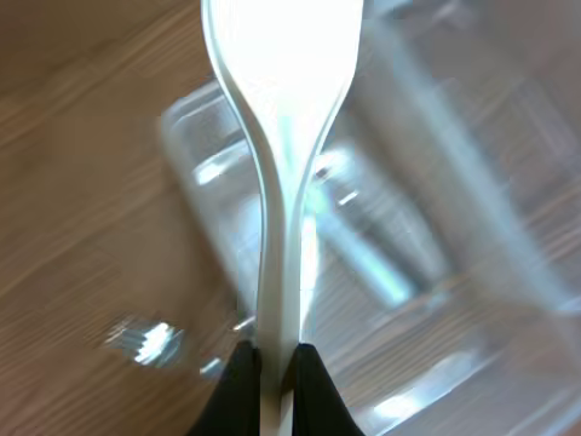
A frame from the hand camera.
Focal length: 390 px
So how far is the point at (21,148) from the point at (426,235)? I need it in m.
0.391 metres

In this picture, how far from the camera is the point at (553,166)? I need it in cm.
40.8 centimetres

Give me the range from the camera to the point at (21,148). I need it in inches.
14.0 inches

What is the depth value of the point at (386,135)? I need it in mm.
396 millimetres

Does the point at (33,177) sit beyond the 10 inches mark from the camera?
yep

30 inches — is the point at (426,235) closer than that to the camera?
yep

